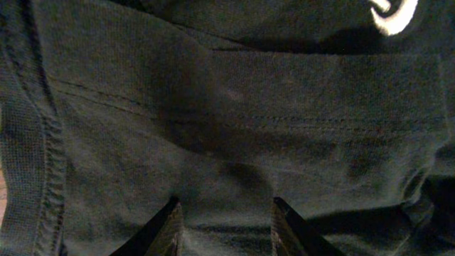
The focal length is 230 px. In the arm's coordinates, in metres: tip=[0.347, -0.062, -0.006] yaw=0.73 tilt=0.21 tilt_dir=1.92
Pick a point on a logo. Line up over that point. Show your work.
Logo: at (391, 25)
Where the gripper would land: (225, 200)
Offset right in the image ≈ 0.063 m
Offset up in the image ≈ 0.074 m
Image right, in the arm's axes = (cos(yaw), sin(yaw)) = (cos(0.73), sin(0.73)) = (0.745, 0.667)
Image up, in the arm's axes = (-sin(yaw), cos(yaw)) = (-0.667, 0.745)
Move = offset right × image right + offset up × image up = 0.063 × (0.745, 0.667) + 0.074 × (-0.667, 0.745) = (-0.002, 0.097) m
New position = tip + move = (0.347, -0.062) + (-0.002, 0.097) = (0.345, 0.035) m
Distance to move = √((-0.002)² + 0.097²) = 0.097 m
Lined up before the move (within 0.02 m)? 0.097 ≥ 0.02, so no
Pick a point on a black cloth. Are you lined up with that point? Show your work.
Black cloth: at (226, 104)
Where the gripper would land: (225, 200)
Offset right in the image ≈ 0.000 m
Offset up in the image ≈ 0.043 m
Image right, in the arm's axes = (cos(yaw), sin(yaw)) = (cos(0.73), sin(0.73)) = (0.745, 0.667)
Image up, in the arm's axes = (-sin(yaw), cos(yaw)) = (-0.667, 0.745)
Move = offset right × image right + offset up × image up = 0.000 × (0.745, 0.667) + 0.043 × (-0.667, 0.745) = (-0.029, 0.032) m
New position = tip + move = (0.347, -0.062) + (-0.029, 0.032) = (0.318, -0.030) m
Distance to move = √((-0.029)² + 0.032²) = 0.043 m
Lined up (within 0.02 m)? 0.043 ≥ 0.02, so no
